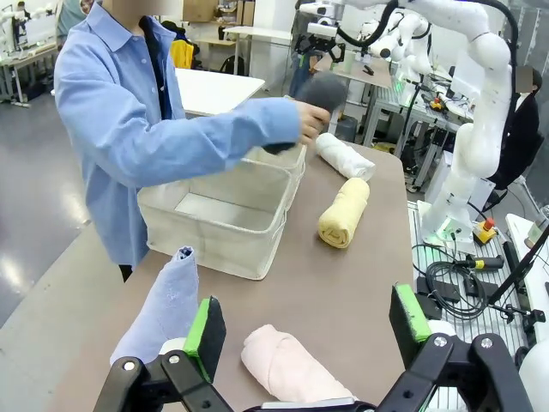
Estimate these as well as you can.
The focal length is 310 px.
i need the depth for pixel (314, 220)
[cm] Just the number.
79.3
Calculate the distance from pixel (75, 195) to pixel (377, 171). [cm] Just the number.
216.9
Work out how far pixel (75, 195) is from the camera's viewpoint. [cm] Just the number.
207.7
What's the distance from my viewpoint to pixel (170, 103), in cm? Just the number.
66.5
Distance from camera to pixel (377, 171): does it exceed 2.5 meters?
No.
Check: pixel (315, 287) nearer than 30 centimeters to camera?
No.
